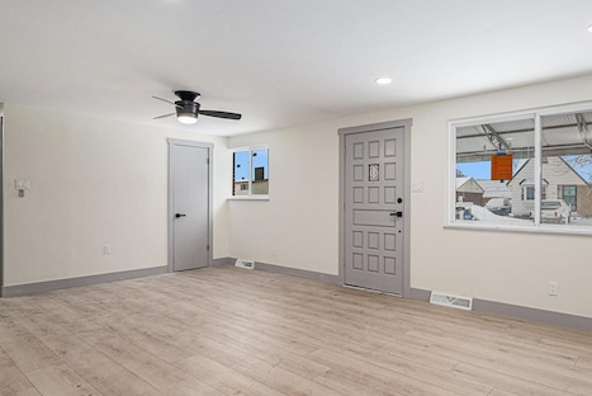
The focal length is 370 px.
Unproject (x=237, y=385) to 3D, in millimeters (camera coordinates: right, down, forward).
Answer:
(-389, 1291, 2602)

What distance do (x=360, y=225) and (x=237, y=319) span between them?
2241mm

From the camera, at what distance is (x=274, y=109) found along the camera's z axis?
5.24 meters

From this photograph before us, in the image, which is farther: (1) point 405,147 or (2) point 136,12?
(1) point 405,147

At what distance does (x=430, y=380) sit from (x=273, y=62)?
2.93 m

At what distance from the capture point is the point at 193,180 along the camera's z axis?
707 centimetres

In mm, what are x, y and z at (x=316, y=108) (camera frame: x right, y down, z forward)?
(301, -1224, 5103)

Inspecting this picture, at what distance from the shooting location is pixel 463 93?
4.14 metres

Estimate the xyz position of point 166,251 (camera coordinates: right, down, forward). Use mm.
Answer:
(-2201, 939, 6704)

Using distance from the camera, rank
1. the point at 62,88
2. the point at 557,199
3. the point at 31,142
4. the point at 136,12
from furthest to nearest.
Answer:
the point at 31,142
the point at 62,88
the point at 557,199
the point at 136,12

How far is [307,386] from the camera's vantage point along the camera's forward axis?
2534mm

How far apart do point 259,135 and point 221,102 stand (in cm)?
205

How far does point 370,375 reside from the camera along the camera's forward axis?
2.66 meters

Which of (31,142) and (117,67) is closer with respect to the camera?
(117,67)

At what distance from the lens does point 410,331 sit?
11.5 feet

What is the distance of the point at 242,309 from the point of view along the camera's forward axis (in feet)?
14.5

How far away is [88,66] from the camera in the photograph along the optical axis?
12.3 feet

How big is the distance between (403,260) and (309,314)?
1.51 meters

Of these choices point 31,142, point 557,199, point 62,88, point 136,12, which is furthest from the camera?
point 31,142

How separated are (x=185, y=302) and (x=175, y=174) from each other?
2.78 meters

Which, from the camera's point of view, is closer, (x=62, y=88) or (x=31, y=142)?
(x=62, y=88)

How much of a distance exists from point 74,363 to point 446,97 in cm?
451

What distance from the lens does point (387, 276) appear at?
5.01m
